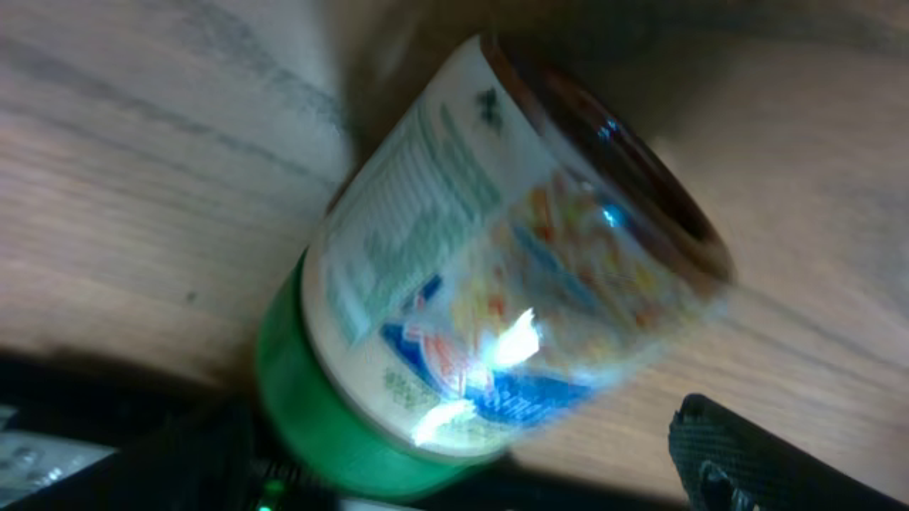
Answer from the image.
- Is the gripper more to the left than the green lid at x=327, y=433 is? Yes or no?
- no
